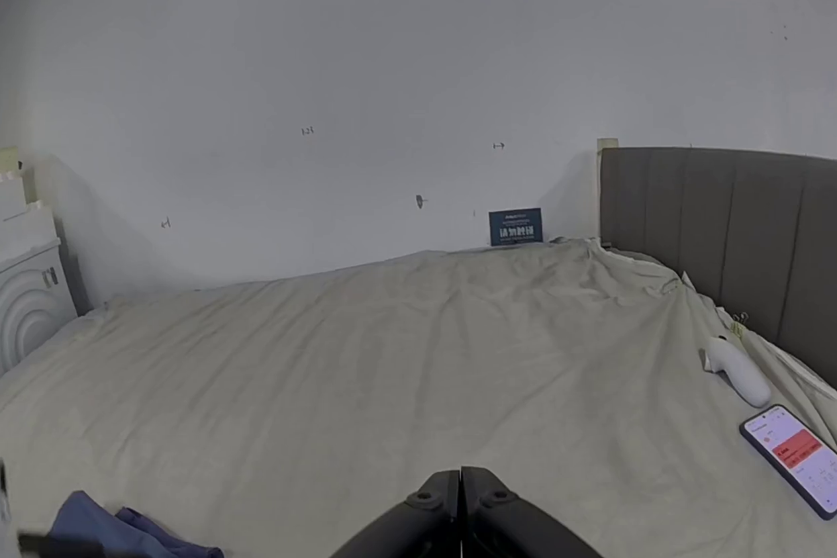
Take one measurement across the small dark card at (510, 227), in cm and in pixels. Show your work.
Physical size ≈ 17.1 cm
Edge pixels: (491, 229), (541, 224)
Size in pixels = √((541 - 491)² + (229 - 224)²) = 50 px
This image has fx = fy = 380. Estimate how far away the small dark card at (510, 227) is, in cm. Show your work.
Distance = focal length × physical size / size in pixels = 380 × 17.1 / 50 = 130.0 cm
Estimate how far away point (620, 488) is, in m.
0.330
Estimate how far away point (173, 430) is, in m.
0.436
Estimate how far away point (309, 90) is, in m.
1.023
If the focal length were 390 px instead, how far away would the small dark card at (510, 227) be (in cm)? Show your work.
Distance = focal length × physical size / size in pixels = 390 × 17.1 / 50 = 133.4 cm
